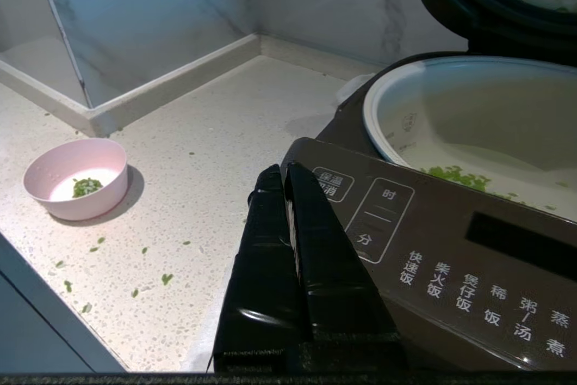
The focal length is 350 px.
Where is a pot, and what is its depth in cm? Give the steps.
Location: (482, 118)
Opposite edges: (482, 176), (519, 59)
Span in the image = √((519 - 482)² + (176 - 59)²) = 123 px
True span ≈ 11.8 cm
Depth = focal length · true span / span in the image = 350 · 11.8 / 123 = 33.6 cm
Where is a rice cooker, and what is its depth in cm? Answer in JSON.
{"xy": [455, 254], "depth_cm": 14.2}
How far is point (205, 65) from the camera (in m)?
0.657
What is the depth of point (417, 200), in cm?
16.3
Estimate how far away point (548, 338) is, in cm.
11.6
